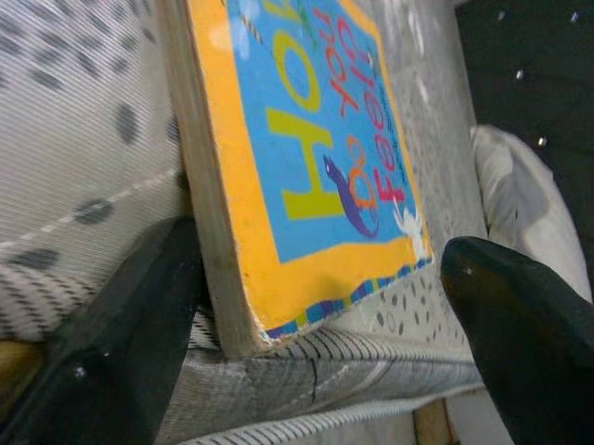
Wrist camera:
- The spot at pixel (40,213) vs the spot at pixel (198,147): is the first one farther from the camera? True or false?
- False.
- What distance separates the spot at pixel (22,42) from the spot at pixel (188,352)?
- 2.9in.
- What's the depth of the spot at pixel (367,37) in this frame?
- 8.7in.
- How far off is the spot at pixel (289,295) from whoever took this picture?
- 3.8in.
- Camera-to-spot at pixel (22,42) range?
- 2.9in.
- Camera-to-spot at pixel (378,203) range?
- 6.5in.
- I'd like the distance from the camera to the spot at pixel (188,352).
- 3.4in.
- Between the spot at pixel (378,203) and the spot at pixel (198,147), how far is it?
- 3.8in.
